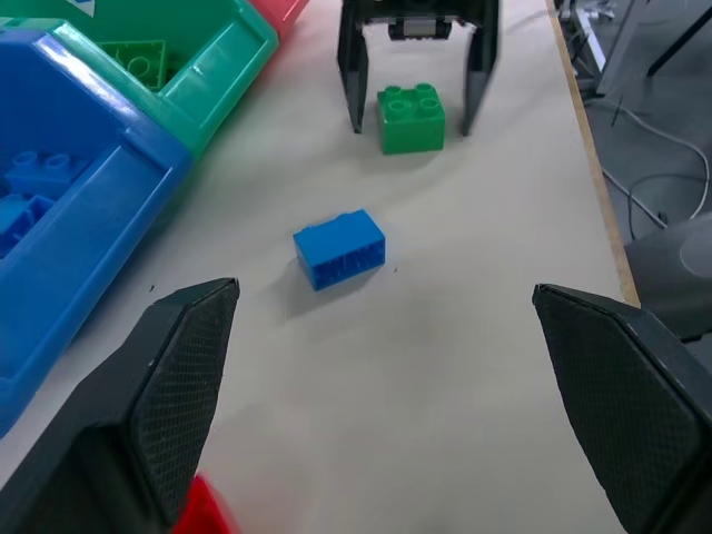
Query: As a shutter curtain closes across the frame starting from the right, which is hidden last, the green block at (412, 114) or the red block at (206, 516)?
Result: the red block
Query: If the box drawn around the small blue block at (337, 249) is expanded until it covers the red block at (206, 516) too, which vertical edge of the box stays where it was, the left or right one?
Result: right
Query: A curtain is raised over the photo from its bottom edge. Which of the green block at (412, 114) or the small blue block at (337, 249) gets covered first?
Result: the small blue block
Query: If a fog effect that thickens with distance were added to this image, which of the green block at (412, 114) or the red block at (206, 516) would look more washed out?
Result: the green block
